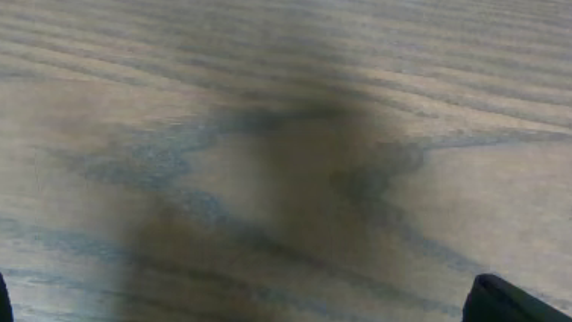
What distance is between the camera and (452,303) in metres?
0.20

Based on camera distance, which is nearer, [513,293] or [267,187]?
[513,293]

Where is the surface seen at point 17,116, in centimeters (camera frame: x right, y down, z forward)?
(-11.8, -1.9, 20.5)

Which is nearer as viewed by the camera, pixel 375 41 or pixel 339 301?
pixel 339 301

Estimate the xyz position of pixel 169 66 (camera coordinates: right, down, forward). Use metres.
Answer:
(-0.054, -0.043, 0.219)

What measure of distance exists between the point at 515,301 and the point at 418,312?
0.394 ft

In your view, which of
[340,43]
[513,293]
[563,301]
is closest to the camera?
[513,293]

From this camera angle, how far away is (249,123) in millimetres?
215

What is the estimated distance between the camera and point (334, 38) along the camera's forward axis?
0.759ft

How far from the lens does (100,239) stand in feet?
0.64

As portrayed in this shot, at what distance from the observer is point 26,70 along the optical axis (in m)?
0.21

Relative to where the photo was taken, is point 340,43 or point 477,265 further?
point 340,43

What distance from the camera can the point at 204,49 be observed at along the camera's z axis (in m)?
0.22

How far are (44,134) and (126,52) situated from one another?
0.170 feet

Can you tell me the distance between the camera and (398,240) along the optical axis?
20.6cm

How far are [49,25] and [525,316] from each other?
22.1 cm

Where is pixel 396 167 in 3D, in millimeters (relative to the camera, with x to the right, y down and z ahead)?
(46, 3, 215)

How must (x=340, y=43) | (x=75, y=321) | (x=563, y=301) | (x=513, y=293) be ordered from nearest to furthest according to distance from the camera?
1. (x=513, y=293)
2. (x=75, y=321)
3. (x=563, y=301)
4. (x=340, y=43)

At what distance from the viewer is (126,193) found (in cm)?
20.0

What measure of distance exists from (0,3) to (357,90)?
0.574ft

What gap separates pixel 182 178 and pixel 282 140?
0.05 m

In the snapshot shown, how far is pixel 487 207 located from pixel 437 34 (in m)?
0.08

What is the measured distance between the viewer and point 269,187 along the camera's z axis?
207 millimetres
